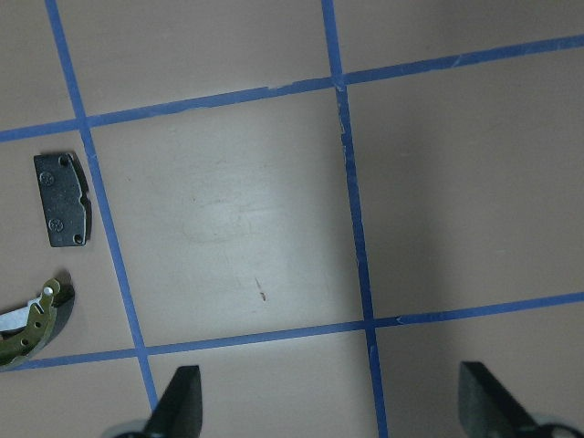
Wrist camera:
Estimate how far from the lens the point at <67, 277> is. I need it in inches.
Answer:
Somewhere near 16.9 inches.
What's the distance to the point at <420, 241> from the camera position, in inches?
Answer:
Approximately 16.0 inches.
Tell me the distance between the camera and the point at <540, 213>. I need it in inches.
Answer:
Somewhere near 15.6 inches.
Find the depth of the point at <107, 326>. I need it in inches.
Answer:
I'd say 17.4 inches.
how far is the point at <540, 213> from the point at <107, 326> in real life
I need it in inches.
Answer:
My estimate is 17.5 inches.
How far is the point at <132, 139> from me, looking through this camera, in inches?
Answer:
15.5 inches, roughly.
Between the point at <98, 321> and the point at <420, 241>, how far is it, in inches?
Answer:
Best guess: 13.3 inches.
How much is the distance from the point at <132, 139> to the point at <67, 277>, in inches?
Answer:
Around 6.3 inches, point to point.
